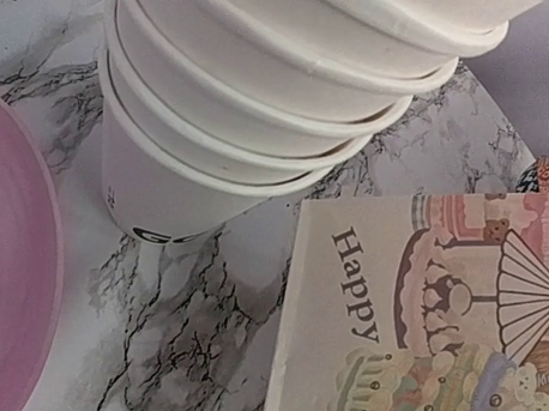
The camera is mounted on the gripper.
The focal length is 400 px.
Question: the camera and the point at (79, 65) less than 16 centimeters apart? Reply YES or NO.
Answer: NO.

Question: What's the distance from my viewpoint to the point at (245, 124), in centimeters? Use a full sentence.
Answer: From the lens, the point at (245, 124) is about 8.2 centimeters away.

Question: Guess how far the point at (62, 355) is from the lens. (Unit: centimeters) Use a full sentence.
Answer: Seen from the camera, the point at (62, 355) lies at a depth of 16.3 centimeters.

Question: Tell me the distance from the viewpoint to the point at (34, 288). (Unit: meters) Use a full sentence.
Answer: Looking through the camera, the point at (34, 288) is about 0.156 meters away.

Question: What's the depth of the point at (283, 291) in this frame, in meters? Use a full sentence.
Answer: Looking through the camera, the point at (283, 291) is about 0.230 meters away.

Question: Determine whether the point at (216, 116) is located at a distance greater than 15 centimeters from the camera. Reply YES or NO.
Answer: NO.

